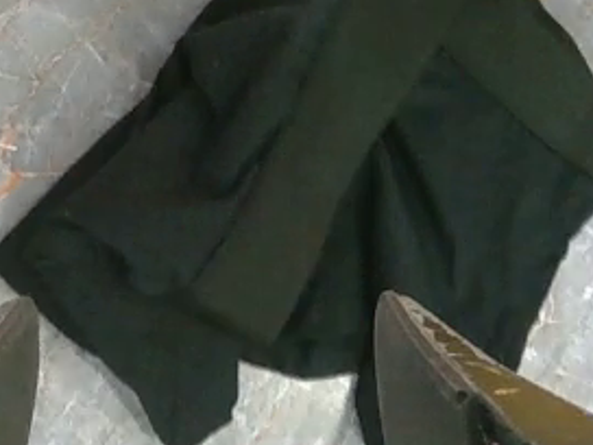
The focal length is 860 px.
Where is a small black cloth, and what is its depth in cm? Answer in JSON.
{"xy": [373, 121], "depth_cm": 30.5}
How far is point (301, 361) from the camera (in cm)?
34.2
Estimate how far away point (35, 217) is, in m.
0.324
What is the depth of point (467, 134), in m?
0.363
